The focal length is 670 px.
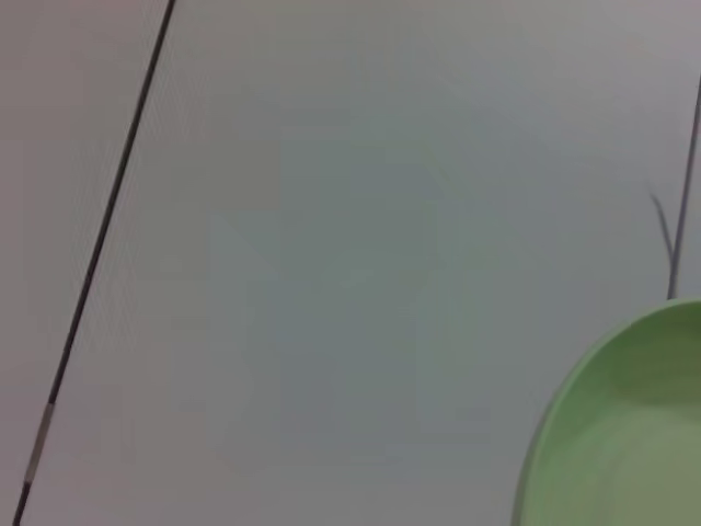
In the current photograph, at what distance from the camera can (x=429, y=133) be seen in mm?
467

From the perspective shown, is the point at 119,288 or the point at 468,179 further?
the point at 468,179

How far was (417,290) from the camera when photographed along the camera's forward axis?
1.483 ft

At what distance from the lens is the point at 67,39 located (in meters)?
0.413

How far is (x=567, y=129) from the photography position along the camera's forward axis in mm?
496

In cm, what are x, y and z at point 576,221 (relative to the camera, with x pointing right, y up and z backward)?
(17.0, 3.2, -48.9)

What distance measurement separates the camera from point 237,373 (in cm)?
41.7

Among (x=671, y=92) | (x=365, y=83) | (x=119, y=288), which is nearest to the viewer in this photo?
(x=119, y=288)

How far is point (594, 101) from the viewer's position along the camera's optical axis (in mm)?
505

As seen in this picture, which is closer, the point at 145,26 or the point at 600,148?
the point at 145,26

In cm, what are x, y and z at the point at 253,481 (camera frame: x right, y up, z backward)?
(-5.5, -13.3, -41.2)

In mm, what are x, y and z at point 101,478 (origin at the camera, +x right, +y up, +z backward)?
(-141, -124, -392)

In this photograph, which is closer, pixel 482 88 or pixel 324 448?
pixel 324 448

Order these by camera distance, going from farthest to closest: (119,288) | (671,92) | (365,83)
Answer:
(671,92), (365,83), (119,288)

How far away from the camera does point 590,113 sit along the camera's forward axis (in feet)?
1.650

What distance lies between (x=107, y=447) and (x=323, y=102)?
25.6cm

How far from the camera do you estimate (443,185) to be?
1.526ft

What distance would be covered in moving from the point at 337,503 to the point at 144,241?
204 mm

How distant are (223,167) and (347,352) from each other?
0.472 feet

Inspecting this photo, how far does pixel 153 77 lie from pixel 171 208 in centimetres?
8.4

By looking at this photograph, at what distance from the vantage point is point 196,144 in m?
0.426

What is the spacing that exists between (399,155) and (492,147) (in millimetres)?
71

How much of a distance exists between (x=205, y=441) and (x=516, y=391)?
0.692ft
